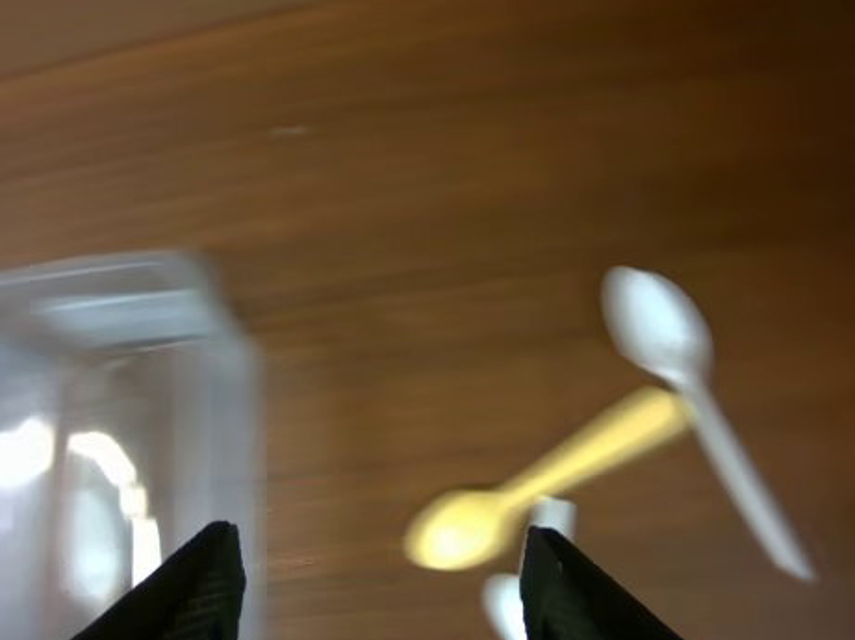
which closer to fingertip, the yellow spoon located at column 462, row 529 or the white handle located at column 746, row 488
Tell me briefly. -> It's the yellow spoon that's closer.
Which way, and how far, should the hand shift sideways to be centered on the white spoon located at column 651, row 314 (centimeters)? Tell me briefly. -> Roughly 14.4 cm to the right for the white spoon located at column 651, row 314.
please estimate depth for the white spoon located at column 651, row 314
Answer in centimeters. Tell me briefly. -> Roughly 32.0 cm from the viewpoint.
